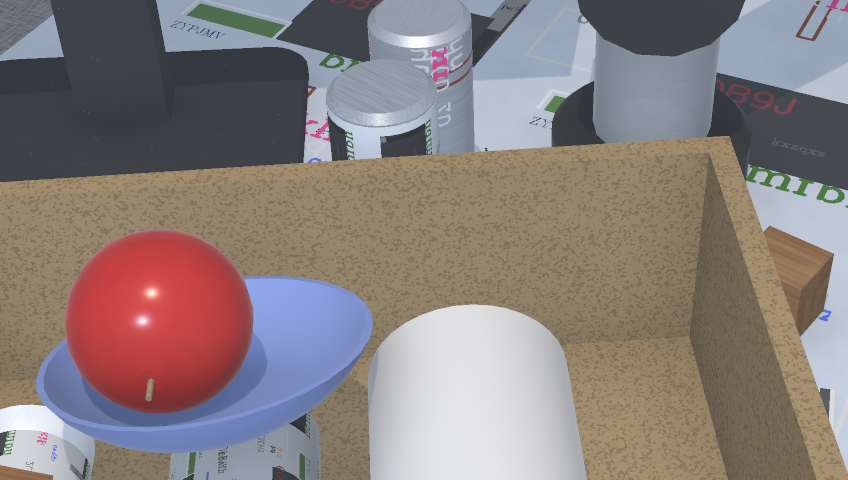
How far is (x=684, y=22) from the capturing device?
723mm

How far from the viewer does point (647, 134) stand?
788 mm

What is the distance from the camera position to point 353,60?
0.946 m

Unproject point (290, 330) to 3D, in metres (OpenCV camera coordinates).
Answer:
(-0.060, 0.041, 0.649)

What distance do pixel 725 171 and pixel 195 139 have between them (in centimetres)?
35.4

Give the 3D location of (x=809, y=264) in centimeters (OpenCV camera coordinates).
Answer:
(19.1, 1.2, 71.9)

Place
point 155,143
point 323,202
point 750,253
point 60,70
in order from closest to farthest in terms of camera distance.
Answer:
point 750,253 → point 323,202 → point 155,143 → point 60,70

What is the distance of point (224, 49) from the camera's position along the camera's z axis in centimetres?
94.5

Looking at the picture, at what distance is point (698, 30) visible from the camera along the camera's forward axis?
0.724 meters

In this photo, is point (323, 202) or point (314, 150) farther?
point (314, 150)

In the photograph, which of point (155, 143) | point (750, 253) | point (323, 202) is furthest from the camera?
point (155, 143)

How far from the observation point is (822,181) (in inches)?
32.73

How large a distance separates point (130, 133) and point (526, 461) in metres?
0.423

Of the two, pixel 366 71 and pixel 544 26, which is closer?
pixel 366 71

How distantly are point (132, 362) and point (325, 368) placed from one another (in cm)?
8.7

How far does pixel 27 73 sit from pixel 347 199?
1.174 feet

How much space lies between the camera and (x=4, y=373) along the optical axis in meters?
0.727

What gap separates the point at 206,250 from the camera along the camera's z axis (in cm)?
58.9

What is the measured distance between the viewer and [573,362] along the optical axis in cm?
72.4

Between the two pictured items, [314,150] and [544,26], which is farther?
[544,26]

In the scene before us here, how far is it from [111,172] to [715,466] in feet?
1.289

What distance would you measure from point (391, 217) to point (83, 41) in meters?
0.275

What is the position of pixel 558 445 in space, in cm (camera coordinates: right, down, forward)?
(5.2, 8.0, 56.5)
